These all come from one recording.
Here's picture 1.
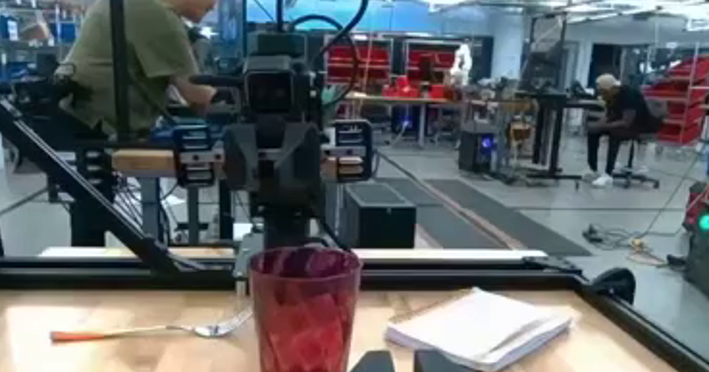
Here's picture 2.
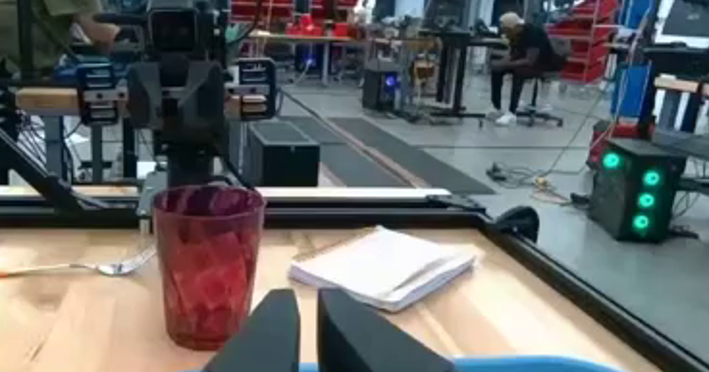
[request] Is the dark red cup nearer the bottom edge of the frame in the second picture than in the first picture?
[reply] no
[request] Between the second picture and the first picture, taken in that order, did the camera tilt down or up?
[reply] up
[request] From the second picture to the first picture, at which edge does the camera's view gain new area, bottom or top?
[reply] top
